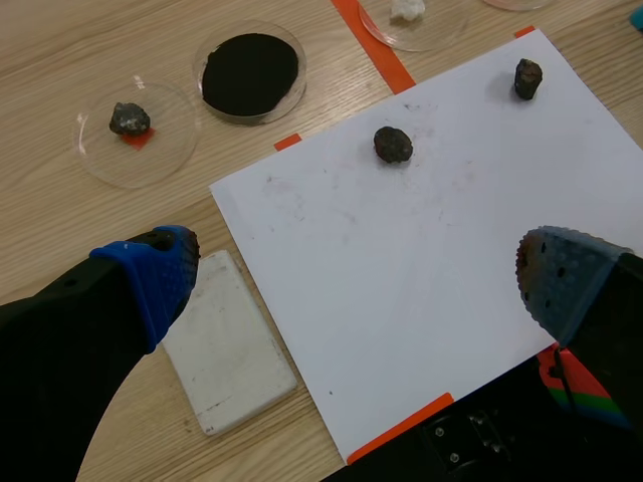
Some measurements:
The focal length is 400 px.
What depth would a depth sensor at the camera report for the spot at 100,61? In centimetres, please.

31.6 cm

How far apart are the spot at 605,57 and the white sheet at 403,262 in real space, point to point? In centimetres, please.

24.0 cm

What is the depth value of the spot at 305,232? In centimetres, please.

27.5 cm

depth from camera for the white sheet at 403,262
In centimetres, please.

26.8 cm

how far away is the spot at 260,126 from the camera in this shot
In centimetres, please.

29.9 cm

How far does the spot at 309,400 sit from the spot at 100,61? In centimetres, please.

30.8 cm

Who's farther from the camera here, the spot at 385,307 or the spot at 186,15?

the spot at 186,15

